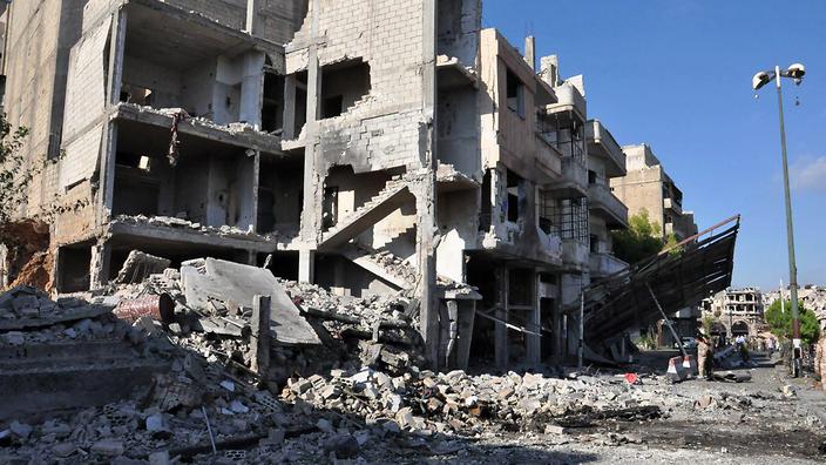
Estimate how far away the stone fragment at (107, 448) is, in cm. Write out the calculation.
Edges: (90, 447), (124, 447)
Actual span: about 40.3 cm
Apparent span = 124 - 90 = 34 px
Focal length: about 660 px
Depth = focal length * actual span / apparent span = 660 * 40.3 / 34 = 782.3 cm
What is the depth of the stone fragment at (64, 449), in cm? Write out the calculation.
Edges: (52, 449), (76, 449)
Actual span: about 28.8 cm
Apparent span = 76 - 52 = 24 px
Depth = focal length * actual span / apparent span = 660 * 28.8 / 24 = 792.0 cm
